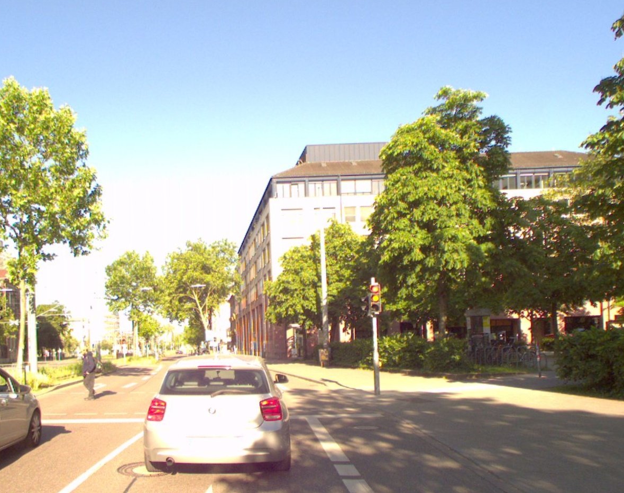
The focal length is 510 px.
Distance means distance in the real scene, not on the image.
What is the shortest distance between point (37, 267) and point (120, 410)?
414 inches

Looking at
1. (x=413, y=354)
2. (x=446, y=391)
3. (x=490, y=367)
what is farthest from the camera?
(x=413, y=354)

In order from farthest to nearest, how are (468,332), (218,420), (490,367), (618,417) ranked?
1. (468,332)
2. (490,367)
3. (618,417)
4. (218,420)

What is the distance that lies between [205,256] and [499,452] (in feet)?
235

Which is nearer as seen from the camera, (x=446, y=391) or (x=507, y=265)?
(x=446, y=391)

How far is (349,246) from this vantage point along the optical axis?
38.0 m

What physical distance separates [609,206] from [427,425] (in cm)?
727

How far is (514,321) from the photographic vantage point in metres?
65.8

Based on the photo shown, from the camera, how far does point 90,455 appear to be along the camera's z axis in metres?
6.30

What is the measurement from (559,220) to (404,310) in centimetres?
1782

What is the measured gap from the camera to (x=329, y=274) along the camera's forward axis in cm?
4211

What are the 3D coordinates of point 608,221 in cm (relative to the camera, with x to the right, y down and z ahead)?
(674, -43, 1374)

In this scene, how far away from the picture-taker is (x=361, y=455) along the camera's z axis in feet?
21.9

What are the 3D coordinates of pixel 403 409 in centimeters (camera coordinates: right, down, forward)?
(204, 367, 1177)

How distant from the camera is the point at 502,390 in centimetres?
1497

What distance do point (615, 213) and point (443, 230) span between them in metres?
8.29

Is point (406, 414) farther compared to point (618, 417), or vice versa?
point (406, 414)

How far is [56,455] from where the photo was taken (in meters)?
6.33

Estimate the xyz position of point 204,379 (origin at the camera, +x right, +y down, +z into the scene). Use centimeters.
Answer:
(-169, 201, 766)

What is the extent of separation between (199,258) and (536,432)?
2788 inches

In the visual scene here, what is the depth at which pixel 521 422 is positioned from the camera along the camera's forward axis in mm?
9399

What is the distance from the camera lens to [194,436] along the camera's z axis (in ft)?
17.6

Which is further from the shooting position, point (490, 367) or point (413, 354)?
point (413, 354)
